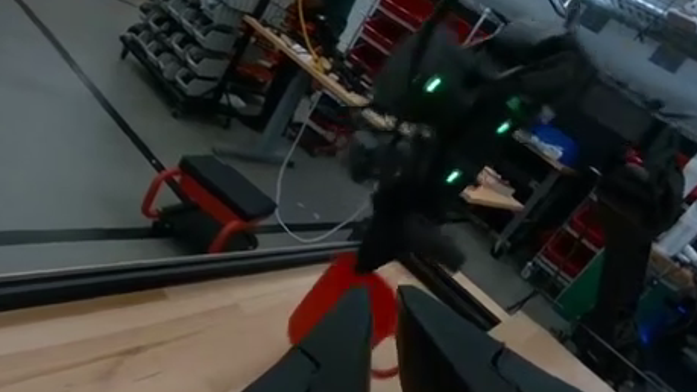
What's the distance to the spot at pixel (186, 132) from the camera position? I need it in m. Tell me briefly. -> The spot at pixel (186, 132) sits 3.12 metres from the camera.
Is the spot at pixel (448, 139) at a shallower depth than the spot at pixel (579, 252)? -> yes
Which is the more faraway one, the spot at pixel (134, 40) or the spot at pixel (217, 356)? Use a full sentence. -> Out of the spot at pixel (134, 40) and the spot at pixel (217, 356), the one further from the camera is the spot at pixel (134, 40).
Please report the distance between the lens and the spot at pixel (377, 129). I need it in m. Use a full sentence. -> Along the camera's viewing axis, the spot at pixel (377, 129) is 0.44 metres out.
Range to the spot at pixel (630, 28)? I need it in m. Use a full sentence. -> The distance from the camera to the spot at pixel (630, 28) is 4.29 metres.
